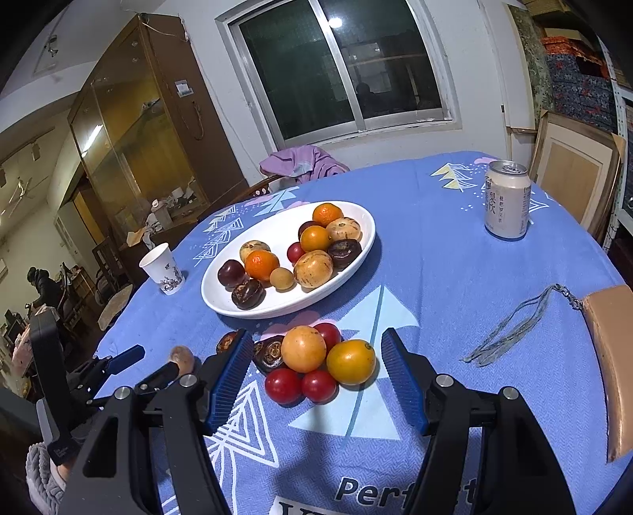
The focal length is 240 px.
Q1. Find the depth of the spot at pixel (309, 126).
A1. 53.8 inches

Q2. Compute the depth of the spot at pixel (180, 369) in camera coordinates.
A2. 8.5 inches

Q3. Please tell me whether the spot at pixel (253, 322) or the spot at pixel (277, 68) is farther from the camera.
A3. The spot at pixel (277, 68)

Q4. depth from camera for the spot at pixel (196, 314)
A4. 13.0 inches

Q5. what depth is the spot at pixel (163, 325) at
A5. 13.2 inches

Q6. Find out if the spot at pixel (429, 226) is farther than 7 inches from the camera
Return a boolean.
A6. True

